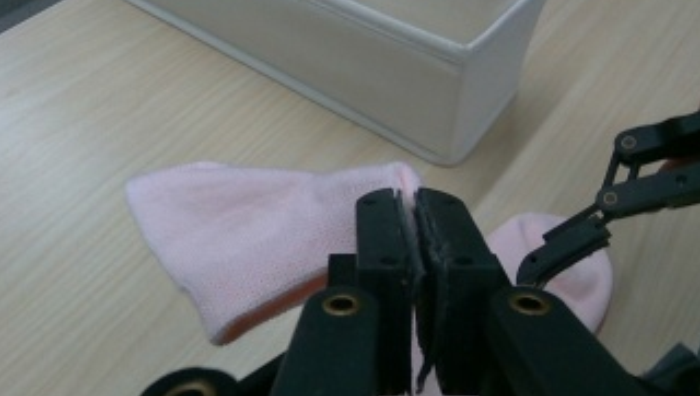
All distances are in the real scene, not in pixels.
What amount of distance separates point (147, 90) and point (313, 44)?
15.9cm

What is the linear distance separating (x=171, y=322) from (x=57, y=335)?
6.7 centimetres

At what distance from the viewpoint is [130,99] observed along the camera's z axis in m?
0.392

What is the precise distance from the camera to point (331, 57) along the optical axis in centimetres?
32.3

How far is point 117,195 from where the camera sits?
34.0cm

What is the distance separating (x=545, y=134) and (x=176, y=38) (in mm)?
326

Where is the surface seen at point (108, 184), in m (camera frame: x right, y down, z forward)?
(-0.173, -0.009, 0.346)

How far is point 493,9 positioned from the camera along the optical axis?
0.331 meters

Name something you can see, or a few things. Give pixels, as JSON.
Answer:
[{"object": "pink sock", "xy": [243, 230]}]

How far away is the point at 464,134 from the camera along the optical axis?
31.5 cm

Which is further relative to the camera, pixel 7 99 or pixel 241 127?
pixel 7 99

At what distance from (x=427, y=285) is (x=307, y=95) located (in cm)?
30.7

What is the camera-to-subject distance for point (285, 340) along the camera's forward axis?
0.276 metres

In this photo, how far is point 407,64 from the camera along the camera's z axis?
28.0 centimetres

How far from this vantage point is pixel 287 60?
359 mm

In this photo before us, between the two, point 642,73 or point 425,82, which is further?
point 642,73

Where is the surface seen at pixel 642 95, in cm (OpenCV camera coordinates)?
(22.6, -8.0, 35.7)

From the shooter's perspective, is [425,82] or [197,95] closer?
[425,82]
